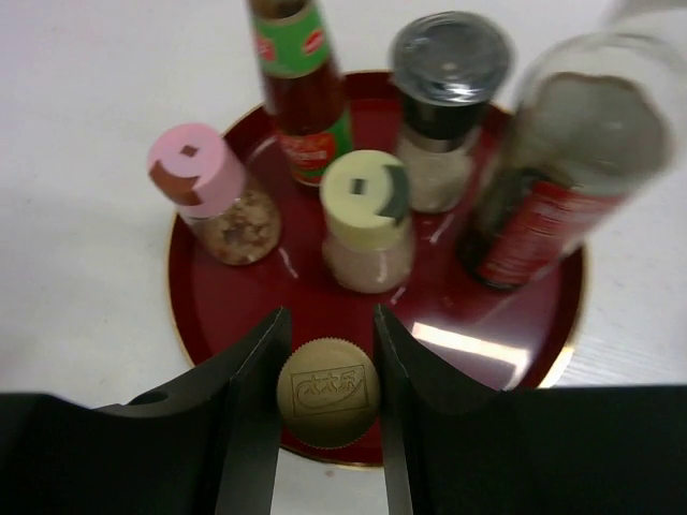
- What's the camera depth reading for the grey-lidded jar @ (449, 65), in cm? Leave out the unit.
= 21.2
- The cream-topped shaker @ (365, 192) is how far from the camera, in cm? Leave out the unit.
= 22.1
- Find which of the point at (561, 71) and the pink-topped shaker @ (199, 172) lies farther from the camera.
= pink-topped shaker @ (199, 172)
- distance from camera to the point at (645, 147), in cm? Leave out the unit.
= 14.7
